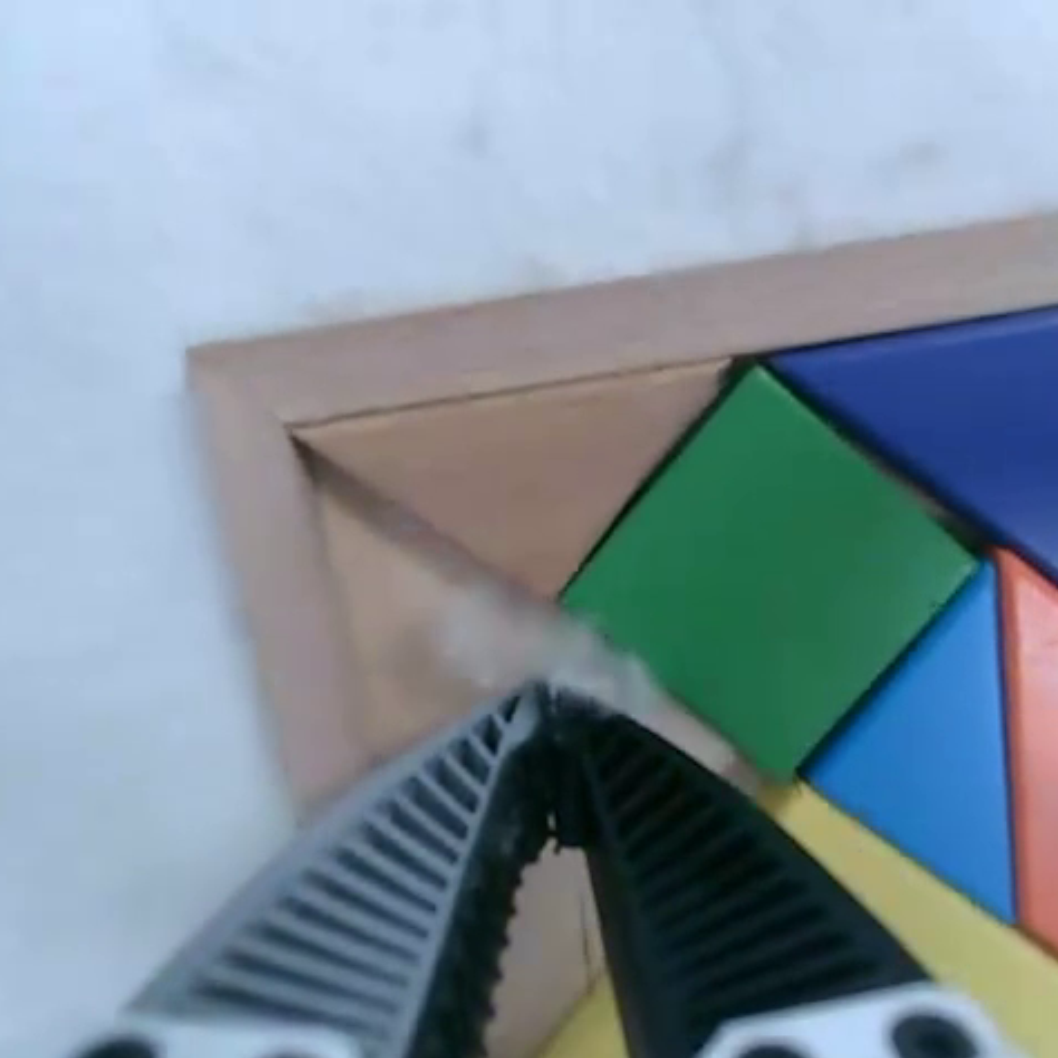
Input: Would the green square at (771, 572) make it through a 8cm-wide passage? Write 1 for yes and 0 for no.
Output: 1
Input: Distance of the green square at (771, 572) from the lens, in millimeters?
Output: 107
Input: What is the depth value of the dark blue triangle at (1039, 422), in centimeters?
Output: 10.4
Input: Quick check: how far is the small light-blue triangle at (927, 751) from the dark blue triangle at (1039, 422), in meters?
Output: 0.038
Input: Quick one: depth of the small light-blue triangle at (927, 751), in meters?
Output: 0.114
